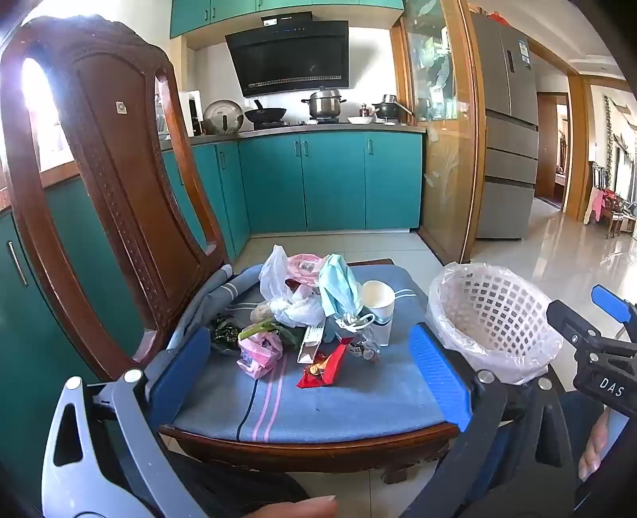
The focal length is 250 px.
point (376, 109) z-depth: 171 centimeters
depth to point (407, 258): 146 centimeters
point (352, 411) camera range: 25 centimeters
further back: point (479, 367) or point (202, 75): point (202, 75)
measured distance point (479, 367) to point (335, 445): 21 centimeters
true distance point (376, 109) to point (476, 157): 113 centimeters
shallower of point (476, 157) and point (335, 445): point (335, 445)
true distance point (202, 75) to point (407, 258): 236 centimeters
